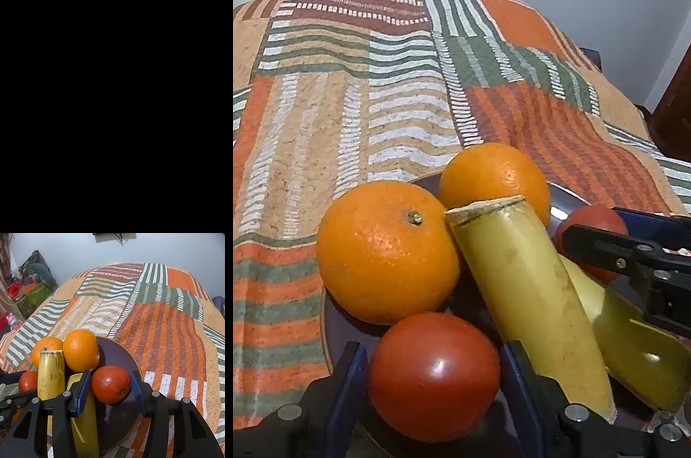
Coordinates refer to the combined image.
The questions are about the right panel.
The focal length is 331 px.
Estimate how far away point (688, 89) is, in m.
1.32
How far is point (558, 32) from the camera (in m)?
0.44
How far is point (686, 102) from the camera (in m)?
1.37
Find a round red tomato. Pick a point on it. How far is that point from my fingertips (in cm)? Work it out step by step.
Where the fingertips would meet: pixel (436, 351), depth ≈ 13.1 cm
Round red tomato: pixel (434, 376), depth ≈ 9.8 cm
Forward = object depth - fingertip depth = 9.8 - 13.1 = -3.3 cm
Right of the fingertips ≈ 0.0 cm
Down from the fingertips ≈ -0.1 cm
Straight-line distance = √(forward² + right² + down²) = √((-3.3)² + 0.0² + (-0.1)²) = 3.3 cm
